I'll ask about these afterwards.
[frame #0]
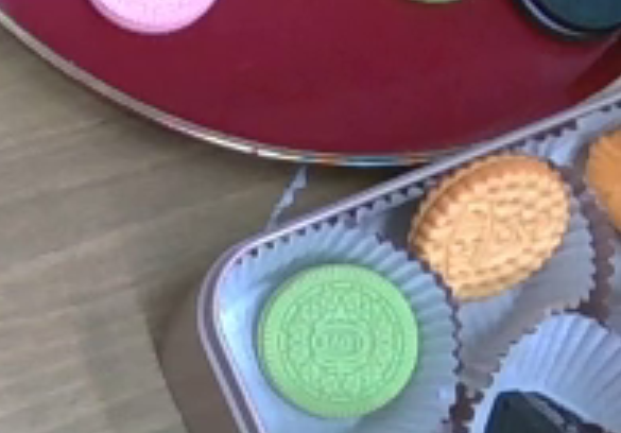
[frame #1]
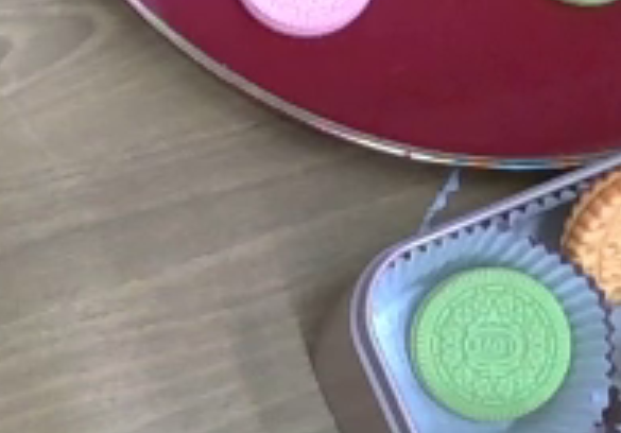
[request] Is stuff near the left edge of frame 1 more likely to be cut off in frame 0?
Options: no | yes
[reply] yes
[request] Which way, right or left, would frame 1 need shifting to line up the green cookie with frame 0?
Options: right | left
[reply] left
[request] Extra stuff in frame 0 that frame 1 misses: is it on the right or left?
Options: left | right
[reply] right
